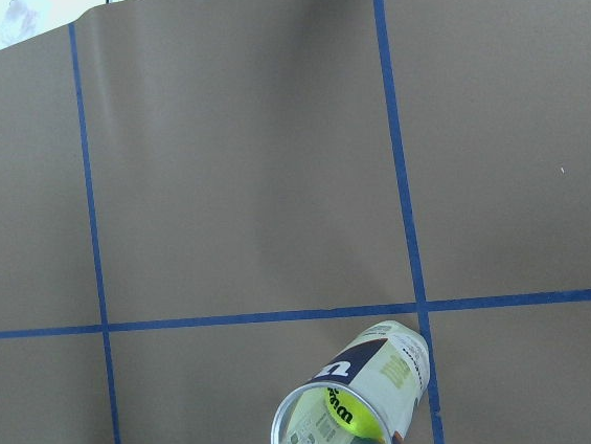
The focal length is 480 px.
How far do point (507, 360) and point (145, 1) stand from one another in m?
0.569

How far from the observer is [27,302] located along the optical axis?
672 millimetres

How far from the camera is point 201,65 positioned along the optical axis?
0.563 metres

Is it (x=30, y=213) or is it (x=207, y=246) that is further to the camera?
(x=30, y=213)

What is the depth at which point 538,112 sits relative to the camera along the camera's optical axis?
1.417 ft

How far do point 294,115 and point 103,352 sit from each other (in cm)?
38.9

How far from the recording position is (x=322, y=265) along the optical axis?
50.9 cm

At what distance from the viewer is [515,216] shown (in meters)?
0.439

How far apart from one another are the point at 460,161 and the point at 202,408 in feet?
1.309

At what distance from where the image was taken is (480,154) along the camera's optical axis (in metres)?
0.450

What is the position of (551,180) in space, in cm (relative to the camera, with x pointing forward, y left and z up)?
(42.8, -22.7, 3.7)

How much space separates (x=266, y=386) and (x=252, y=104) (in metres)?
0.315

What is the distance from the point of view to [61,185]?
647 mm

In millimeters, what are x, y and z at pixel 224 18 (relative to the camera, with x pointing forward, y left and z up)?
(551, 81, 232)

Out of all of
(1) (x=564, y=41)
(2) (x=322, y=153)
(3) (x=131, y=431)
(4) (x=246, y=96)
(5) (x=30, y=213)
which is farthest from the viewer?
(5) (x=30, y=213)

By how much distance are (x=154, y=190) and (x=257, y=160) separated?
144 millimetres

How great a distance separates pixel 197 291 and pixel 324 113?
25.2cm

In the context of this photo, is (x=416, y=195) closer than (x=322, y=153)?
Yes

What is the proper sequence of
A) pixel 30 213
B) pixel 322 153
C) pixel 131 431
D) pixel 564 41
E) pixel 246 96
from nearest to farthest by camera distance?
pixel 564 41, pixel 322 153, pixel 246 96, pixel 131 431, pixel 30 213

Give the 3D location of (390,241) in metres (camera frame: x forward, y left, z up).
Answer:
(0.482, -0.095, -0.019)

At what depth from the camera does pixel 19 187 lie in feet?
2.217

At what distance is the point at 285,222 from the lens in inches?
20.67

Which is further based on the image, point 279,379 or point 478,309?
point 279,379
